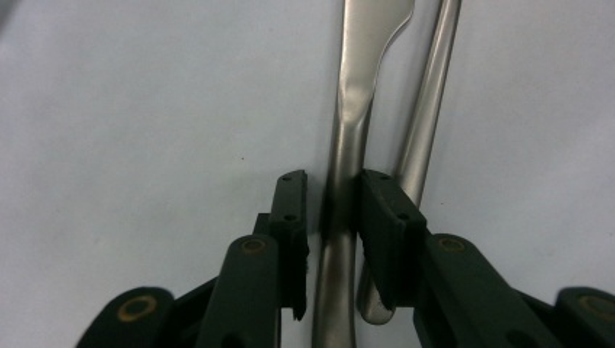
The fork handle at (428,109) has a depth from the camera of 10.0 centimetres.
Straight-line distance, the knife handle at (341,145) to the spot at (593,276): 10.4 centimetres.
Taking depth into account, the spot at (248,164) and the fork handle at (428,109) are 6.1 centimetres apart.
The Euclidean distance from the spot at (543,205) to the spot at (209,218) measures 11.4 centimetres.
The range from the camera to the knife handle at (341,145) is 9.3 centimetres.
